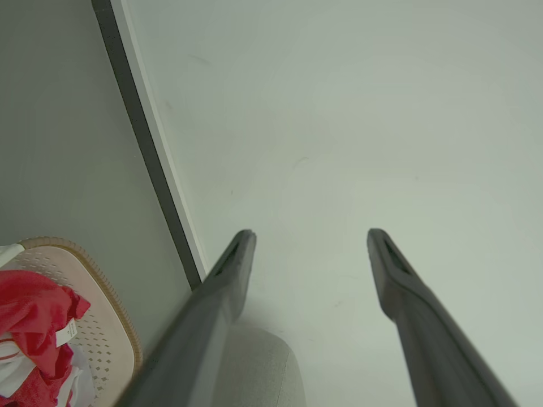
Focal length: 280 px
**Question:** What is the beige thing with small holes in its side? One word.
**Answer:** Basket

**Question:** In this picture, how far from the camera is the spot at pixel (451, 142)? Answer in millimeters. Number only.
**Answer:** 502

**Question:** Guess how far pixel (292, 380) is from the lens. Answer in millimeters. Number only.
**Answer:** 646

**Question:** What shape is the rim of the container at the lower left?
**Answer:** The visible part of the rim is curved.

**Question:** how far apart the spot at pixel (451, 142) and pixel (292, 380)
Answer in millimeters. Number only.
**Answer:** 645

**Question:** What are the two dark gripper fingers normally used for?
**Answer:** Grasping and holding objects

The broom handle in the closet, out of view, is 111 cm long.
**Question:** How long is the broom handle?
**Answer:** 111 cm

